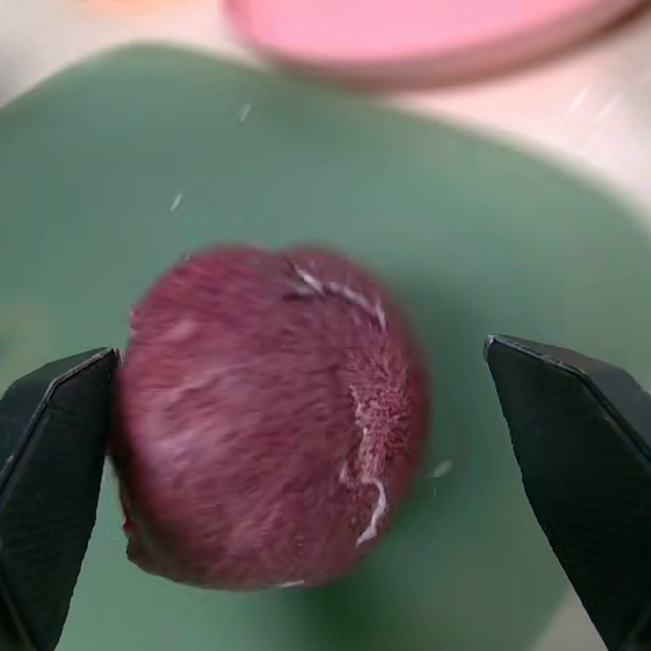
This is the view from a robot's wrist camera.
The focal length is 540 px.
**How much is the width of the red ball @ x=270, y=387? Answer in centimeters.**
5.2 centimeters

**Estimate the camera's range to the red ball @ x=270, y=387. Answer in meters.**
0.082 meters

